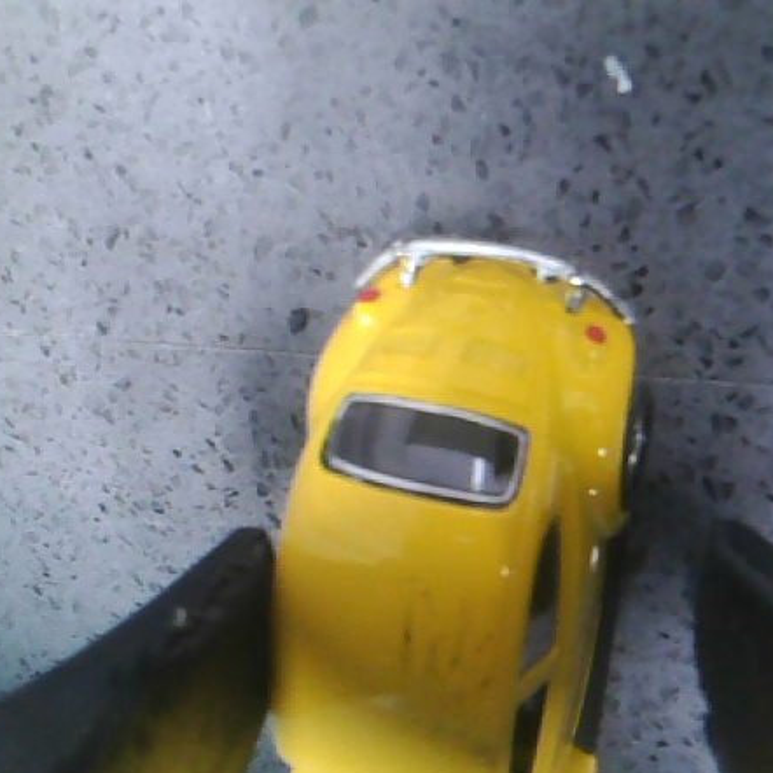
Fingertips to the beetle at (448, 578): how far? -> The gap is 2.2 cm.
